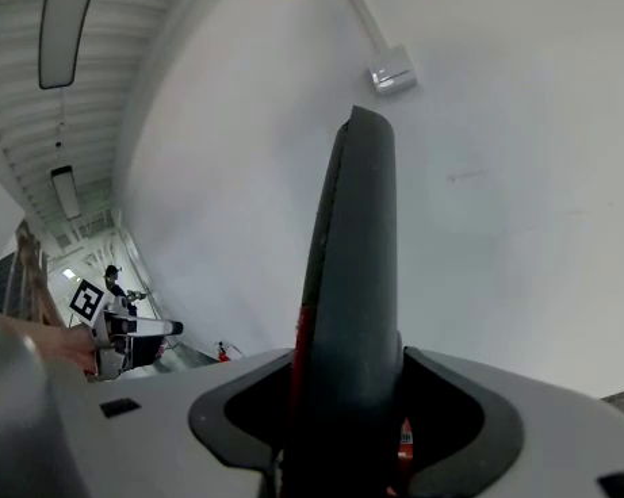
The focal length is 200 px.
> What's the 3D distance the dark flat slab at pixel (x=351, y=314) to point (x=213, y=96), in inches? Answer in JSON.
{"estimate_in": 37.2}
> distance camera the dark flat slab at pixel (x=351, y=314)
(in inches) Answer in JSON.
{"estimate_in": 3.5}
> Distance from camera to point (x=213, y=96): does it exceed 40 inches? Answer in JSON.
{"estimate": false}
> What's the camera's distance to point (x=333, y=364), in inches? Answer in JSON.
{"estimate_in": 3.2}
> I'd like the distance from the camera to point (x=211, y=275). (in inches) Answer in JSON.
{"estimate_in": 47.6}
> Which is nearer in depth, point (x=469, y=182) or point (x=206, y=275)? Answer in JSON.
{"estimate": "point (x=469, y=182)"}
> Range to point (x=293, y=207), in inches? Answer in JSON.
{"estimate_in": 26.0}
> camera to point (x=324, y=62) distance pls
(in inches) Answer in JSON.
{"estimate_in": 16.8}
